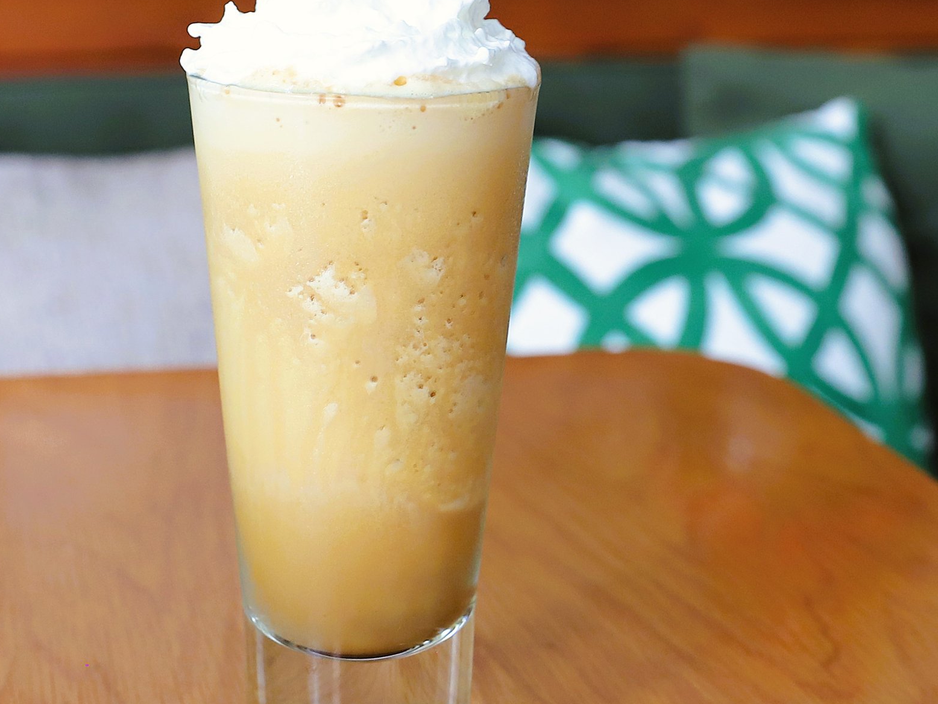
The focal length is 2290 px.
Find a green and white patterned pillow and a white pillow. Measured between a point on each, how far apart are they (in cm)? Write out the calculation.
Green and white patterned pillow: at (730, 259), depth ≈ 177.2 cm
White pillow: at (40, 262), depth ≈ 178.7 cm
Difference across the image ≈ 53.6 cm
Depth difference = 178.7 - 177.2 = 1.5 cm
Straight-line distance = sqrt(difference across the image^2 + depth difference^2) = sqrt(53.6^2 + 1.5^2) = 53.6 cm
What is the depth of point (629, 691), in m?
1.150
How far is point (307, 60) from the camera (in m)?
1.051
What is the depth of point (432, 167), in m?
1.048
